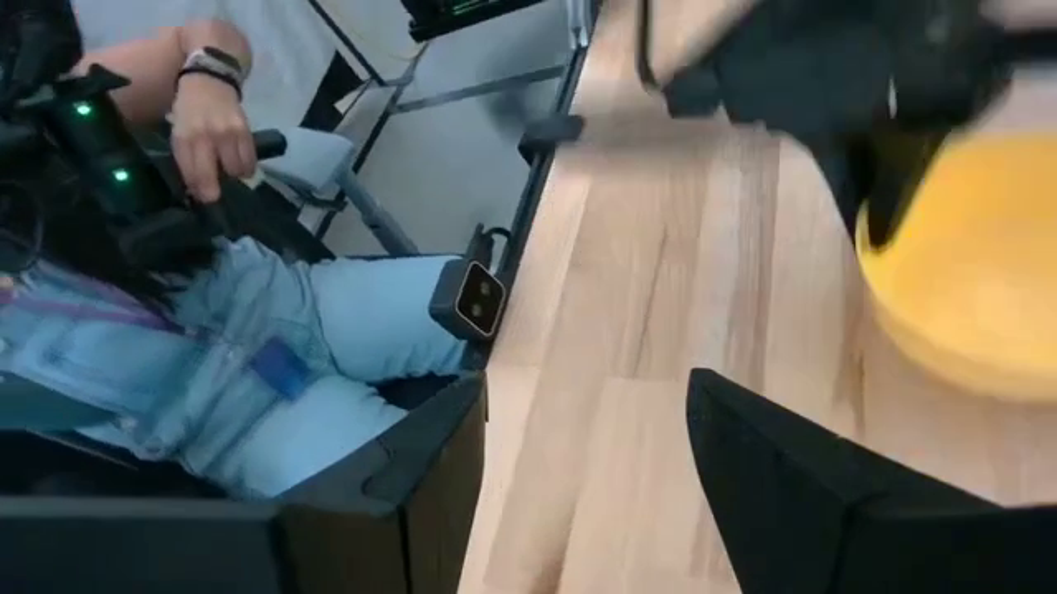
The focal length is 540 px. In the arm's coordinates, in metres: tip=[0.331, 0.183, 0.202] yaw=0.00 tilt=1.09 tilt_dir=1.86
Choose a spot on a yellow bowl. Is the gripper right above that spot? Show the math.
Yellow bowl: pixel (975, 282)
Spot straight below the gripper: (755, 569)
Offset right in the image ≈ 0.133 m
Offset up in the image ≈ 0.113 m
Image right, in the arm's axes = (cos(yaw), sin(yaw)) = (cos(0.00), sin(0.00)) = (1.000, 0.000)
Image up, in the arm's axes = (-sin(yaw), cos(yaw)) = (0.000, 1.000)
Move = offset right × image right + offset up × image up = 0.133 × (1.000, 0.000) + 0.113 × (0.000, 1.000) = (0.133, 0.113) m
Target = tip + move = (0.331, 0.183) + (0.133, 0.113) = (0.464, 0.296) m
Length of the move = √(0.133² + 0.113²) = 0.175 m
Lined up (within 0.02 m)? 0.175 ≥ 0.02, so no
